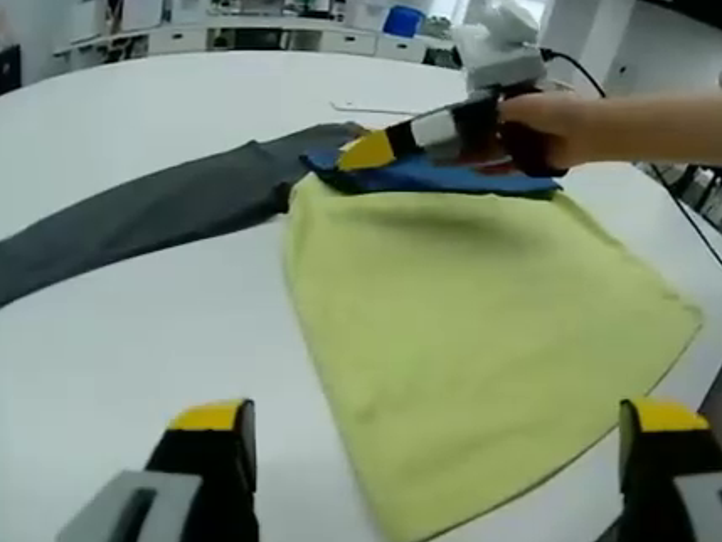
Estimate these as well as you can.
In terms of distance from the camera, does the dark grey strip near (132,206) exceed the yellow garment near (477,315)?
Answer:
yes
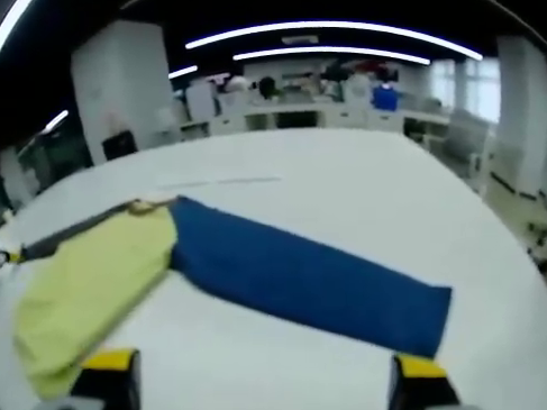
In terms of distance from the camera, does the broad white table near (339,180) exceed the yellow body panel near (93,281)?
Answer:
yes
